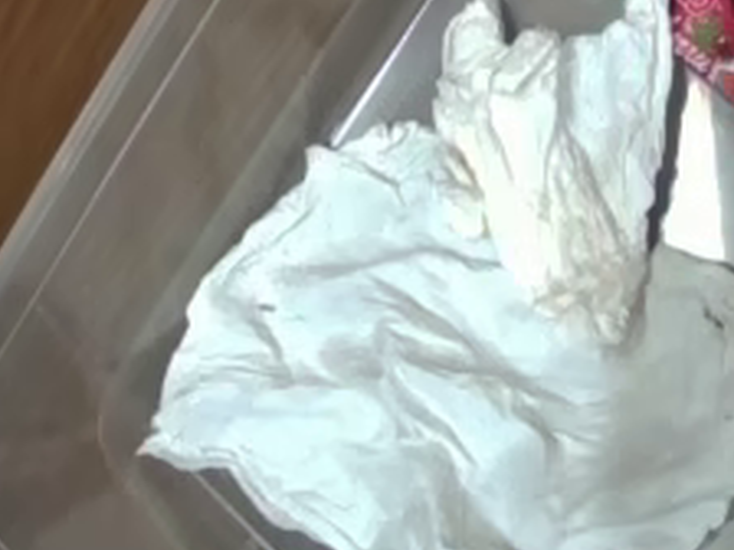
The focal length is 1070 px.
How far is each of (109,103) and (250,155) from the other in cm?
9.3

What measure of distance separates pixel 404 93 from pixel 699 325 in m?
0.116

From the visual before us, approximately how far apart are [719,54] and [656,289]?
0.065m

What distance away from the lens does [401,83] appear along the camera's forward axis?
33.2 cm

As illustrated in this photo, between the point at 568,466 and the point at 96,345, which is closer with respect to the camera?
the point at 568,466

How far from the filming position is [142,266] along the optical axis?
34.4cm

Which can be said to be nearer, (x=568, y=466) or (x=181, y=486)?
(x=568, y=466)

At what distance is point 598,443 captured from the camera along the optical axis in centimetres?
29.3

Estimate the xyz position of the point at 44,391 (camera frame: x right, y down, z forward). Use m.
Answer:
(-0.097, 0.035, 0.324)

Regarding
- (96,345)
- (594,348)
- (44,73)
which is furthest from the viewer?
(44,73)

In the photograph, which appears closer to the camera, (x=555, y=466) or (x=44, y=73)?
(x=555, y=466)

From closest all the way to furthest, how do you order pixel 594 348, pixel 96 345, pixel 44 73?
1. pixel 594 348
2. pixel 96 345
3. pixel 44 73

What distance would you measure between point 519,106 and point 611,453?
0.098 meters

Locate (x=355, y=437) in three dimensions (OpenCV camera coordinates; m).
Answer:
(-0.003, 0.049, 0.329)

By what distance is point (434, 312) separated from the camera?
1.035ft

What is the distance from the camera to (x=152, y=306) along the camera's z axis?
13.96 inches

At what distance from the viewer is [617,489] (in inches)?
11.39

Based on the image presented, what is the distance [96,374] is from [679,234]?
0.192m

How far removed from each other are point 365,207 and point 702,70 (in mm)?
108

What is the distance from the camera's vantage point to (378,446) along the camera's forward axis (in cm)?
32.4

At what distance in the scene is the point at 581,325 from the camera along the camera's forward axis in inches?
10.92

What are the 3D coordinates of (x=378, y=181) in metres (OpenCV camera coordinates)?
(0.004, -0.029, 0.327)

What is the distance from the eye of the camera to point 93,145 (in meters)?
0.263
